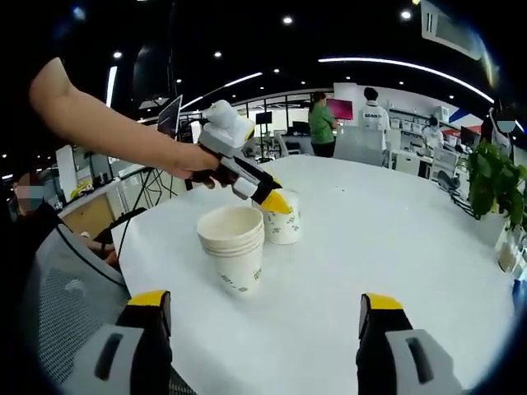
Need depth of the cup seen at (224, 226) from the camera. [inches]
roughly 8.4 in
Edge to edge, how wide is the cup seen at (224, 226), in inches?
roughly 2.4 in
